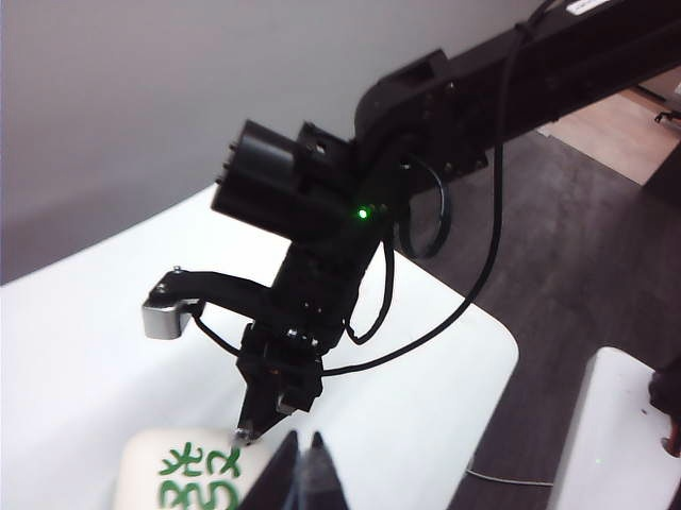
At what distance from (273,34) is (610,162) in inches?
103.26

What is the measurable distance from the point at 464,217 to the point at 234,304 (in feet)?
6.256

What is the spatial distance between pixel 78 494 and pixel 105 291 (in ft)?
0.660

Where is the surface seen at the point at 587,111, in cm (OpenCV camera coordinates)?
(173.7, -106.2, 354.2)

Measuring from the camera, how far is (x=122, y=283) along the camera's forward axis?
19.83 inches

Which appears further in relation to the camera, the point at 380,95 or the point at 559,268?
the point at 559,268

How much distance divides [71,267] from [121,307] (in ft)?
0.239

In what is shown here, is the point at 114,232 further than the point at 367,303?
Yes

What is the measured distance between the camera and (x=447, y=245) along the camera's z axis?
6.293ft

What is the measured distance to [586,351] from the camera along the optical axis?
5.550 feet

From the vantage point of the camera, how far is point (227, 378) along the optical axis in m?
0.458

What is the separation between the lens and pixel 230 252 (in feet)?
1.930

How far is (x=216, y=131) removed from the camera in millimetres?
1069

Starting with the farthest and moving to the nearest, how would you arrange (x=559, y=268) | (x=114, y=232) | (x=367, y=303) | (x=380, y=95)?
1. (x=559, y=268)
2. (x=114, y=232)
3. (x=367, y=303)
4. (x=380, y=95)

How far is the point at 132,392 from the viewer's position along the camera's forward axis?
42.1 centimetres

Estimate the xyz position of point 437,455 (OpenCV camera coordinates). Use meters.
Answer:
(0.085, 0.191, 0.465)

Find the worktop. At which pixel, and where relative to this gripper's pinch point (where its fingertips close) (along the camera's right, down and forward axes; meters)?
(63,350), offset (-0.244, 0.045, 0.335)

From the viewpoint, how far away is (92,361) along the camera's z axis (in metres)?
0.430

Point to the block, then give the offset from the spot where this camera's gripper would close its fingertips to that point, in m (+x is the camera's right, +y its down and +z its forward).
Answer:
(181, 476), offset (-0.122, 0.134, 0.283)
